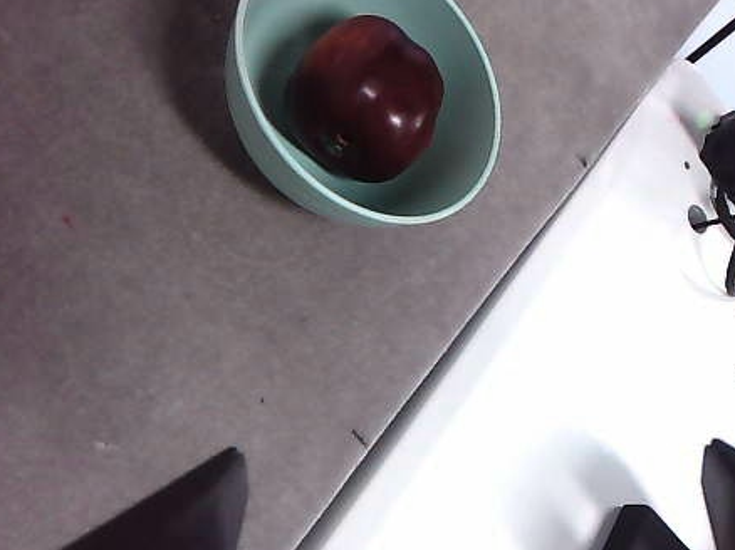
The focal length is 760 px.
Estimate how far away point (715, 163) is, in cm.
52.1
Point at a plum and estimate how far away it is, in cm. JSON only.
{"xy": [368, 99], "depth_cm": 30.7}
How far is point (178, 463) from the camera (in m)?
0.280
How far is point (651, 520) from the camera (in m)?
0.411
